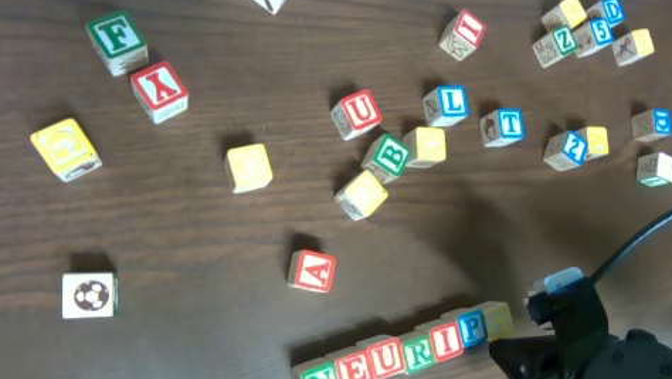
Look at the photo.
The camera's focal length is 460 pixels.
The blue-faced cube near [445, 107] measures 42 millimeters across.
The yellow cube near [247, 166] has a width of 32 millimeters.
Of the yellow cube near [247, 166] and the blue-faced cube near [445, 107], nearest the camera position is the yellow cube.
